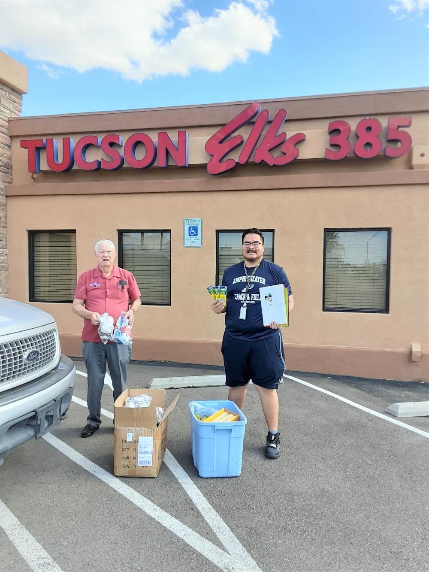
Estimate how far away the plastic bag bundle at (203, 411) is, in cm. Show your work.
Endpoints: (189, 410), (217, 410)
Real size ≈ 25.8 cm
Size in pixels = 217 - 189 = 28 px
Focal length ≈ 370 px
Depth = focal length × real size / size in pixels = 370 × 25.8 / 28 = 340.9 cm
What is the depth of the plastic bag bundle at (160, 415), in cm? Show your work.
Endpoints: (158, 407), (158, 425)
Real size ≈ 16.1 cm
Size in pixels = 425 - 407 = 18 px
Depth = focal length × real size / size in pixels = 370 × 16.1 / 18 = 330.9 cm
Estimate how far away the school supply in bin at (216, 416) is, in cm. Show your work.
Endpoints: (195, 417), (238, 415)
Real size ≈ 38.0 cm
Size in pixels = √((238 - 195)² + (417 - 415)²) = 43 px
Depth = focal length × real size / size in pixels = 370 × 38.0 / 43 = 327.0 cm
